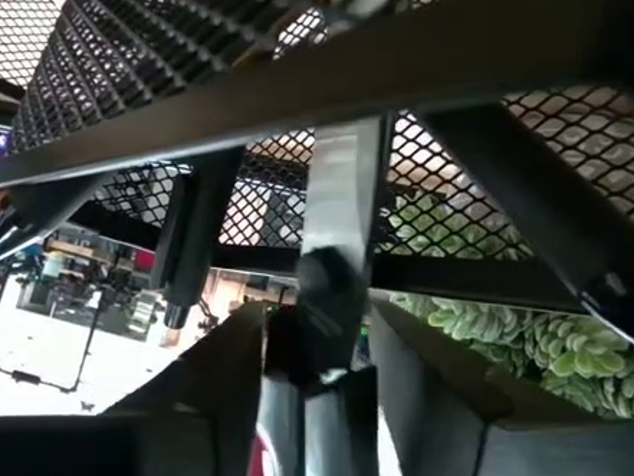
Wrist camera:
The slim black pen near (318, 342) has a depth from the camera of 3.6 in.
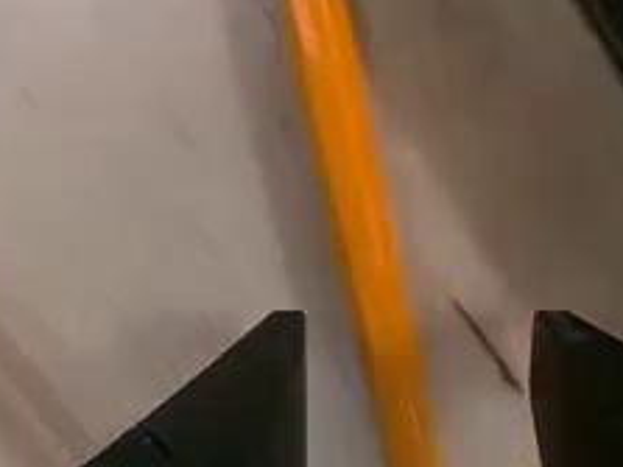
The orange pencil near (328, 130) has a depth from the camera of 4.1 in.
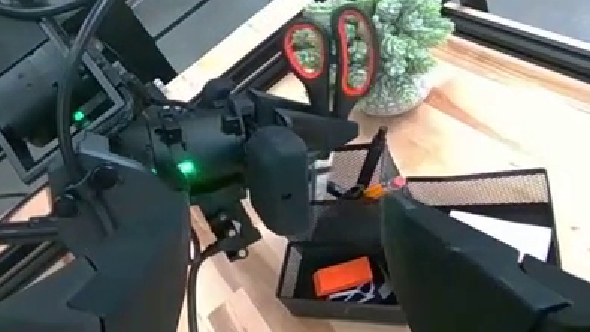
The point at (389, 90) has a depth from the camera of 18.1 in.
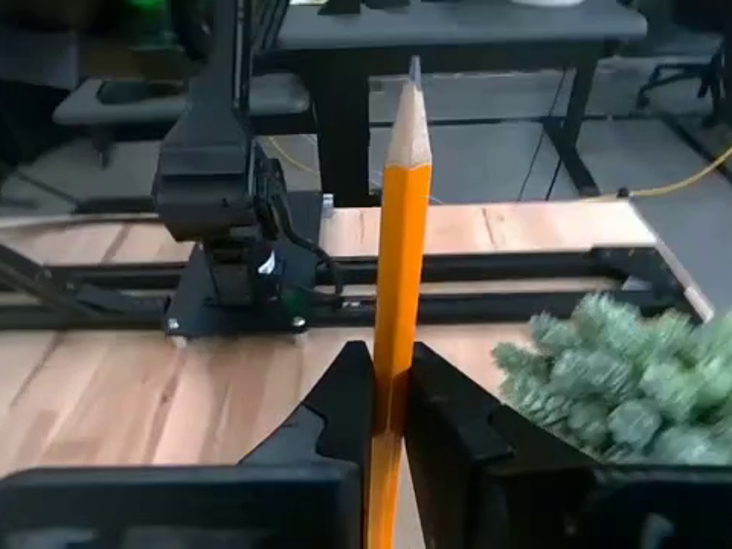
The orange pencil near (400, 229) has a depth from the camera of 3.1 in.
